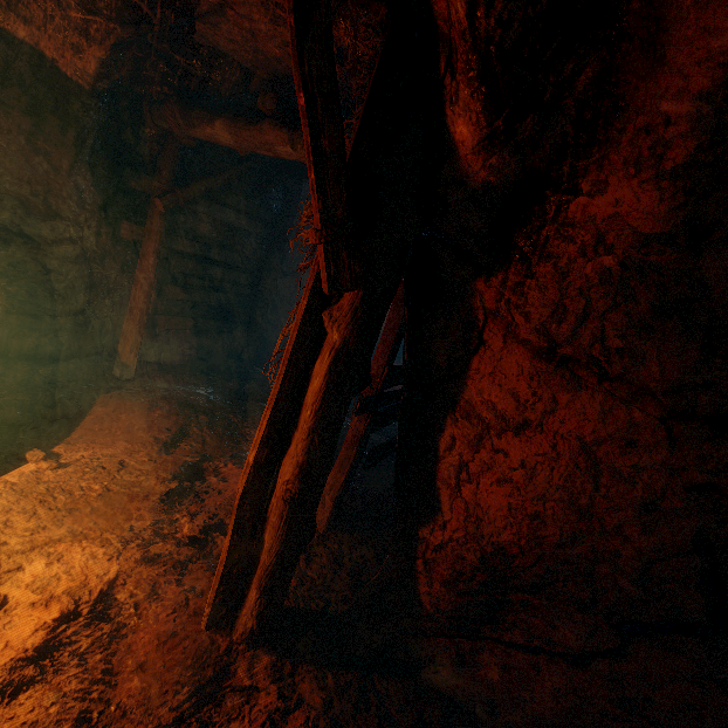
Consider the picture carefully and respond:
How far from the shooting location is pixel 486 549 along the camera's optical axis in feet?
7.43

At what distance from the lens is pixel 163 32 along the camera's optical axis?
402cm

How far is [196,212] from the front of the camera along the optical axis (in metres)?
6.47

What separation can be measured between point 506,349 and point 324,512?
115 inches

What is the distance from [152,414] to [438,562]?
4316mm

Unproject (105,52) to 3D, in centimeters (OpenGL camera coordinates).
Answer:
(-274, 331, -402)

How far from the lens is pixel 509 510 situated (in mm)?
2131

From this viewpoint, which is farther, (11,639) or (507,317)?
(11,639)

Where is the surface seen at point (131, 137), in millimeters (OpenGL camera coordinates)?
(-3095, 3018, -5039)

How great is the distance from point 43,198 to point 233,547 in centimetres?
497

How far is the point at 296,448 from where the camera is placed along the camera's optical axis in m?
2.34

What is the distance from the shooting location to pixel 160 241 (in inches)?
222

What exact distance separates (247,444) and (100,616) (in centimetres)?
285

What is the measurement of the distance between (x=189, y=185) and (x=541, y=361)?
562 centimetres

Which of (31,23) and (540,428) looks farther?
(31,23)

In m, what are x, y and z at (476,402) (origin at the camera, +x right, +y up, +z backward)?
(0.68, -0.23, -2.25)

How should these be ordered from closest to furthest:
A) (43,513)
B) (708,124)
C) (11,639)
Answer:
(708,124), (11,639), (43,513)

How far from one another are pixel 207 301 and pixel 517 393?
6.36 metres

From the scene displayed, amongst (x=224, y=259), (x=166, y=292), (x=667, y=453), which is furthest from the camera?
(x=224, y=259)

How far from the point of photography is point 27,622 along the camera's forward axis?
94.5 inches

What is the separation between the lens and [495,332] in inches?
84.5

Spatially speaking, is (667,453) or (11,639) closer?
(667,453)

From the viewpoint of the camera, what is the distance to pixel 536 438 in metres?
2.02
